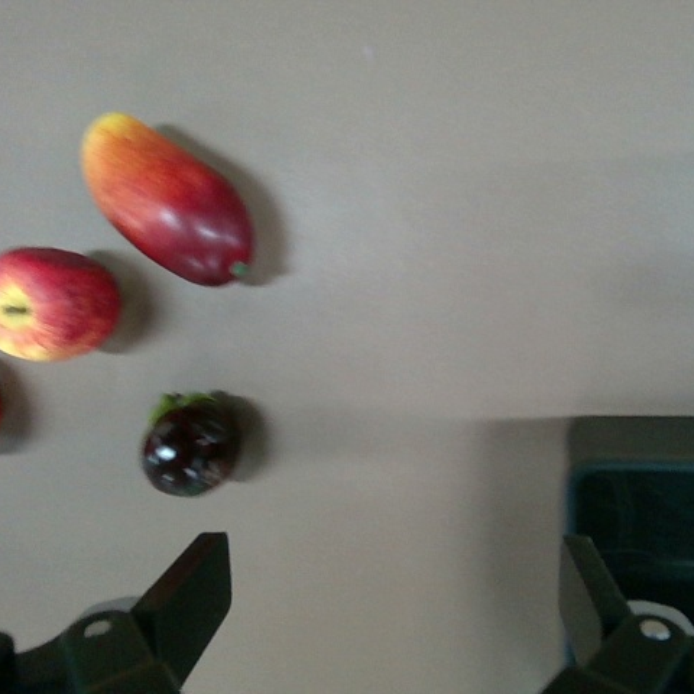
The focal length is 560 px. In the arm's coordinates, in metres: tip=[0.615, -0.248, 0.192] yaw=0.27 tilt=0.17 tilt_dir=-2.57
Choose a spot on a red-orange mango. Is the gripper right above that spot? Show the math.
Red-orange mango: at (168, 197)
Where the gripper would land: (463, 408)
Gap right in the image ≈ -0.155 m
Gap up in the image ≈ 0.128 m
Image right, in the arm's axes = (cos(yaw), sin(yaw)) = (cos(0.27), sin(0.27)) = (0.964, 0.267)
Image up, in the arm's axes = (-sin(yaw), cos(yaw)) = (-0.267, 0.964)
Move = gap right × image right + gap up × image up = -0.155 × (0.964, 0.267) + 0.128 × (-0.267, 0.964) = (-0.184, 0.082) m
Goal = tip + move = (0.615, -0.248) + (-0.184, 0.082) = (0.431, -0.166) m
Length of the move = √((-0.184)² + 0.082²) = 0.201 m
Lined up (within 0.02 m)? 0.201 ≥ 0.02, so no
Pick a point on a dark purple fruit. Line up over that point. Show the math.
Dark purple fruit: at (190, 444)
Where the gripper would land: (463, 408)
Gap right in the image ≈ -0.162 m
Gap up in the image ≈ -0.015 m
Image right, in the arm's axes = (cos(yaw), sin(yaw)) = (cos(0.27), sin(0.27)) = (0.964, 0.267)
Image up, in the arm's axes = (-sin(yaw), cos(yaw)) = (-0.267, 0.964)
Move = gap right × image right + gap up × image up = -0.162 × (0.964, 0.267) + (-0.015) × (-0.267, 0.964) = (-0.152, -0.058) m
Goal = tip + move = (0.615, -0.248) + (-0.152, -0.058) = (0.463, -0.306) m
Length of the move = √((-0.152)² + (-0.058)²) = 0.163 m
Lined up already (within 0.02 m)? 0.163 ≥ 0.02, so no
